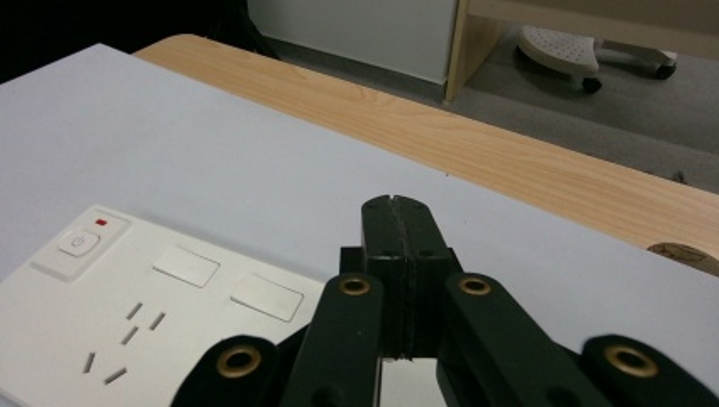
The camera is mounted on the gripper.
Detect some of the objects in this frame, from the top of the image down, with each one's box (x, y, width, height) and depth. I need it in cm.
white office chair: [517, 25, 160, 68]; 142.0 cm
white power strip: [0, 207, 322, 200]; 15.7 cm

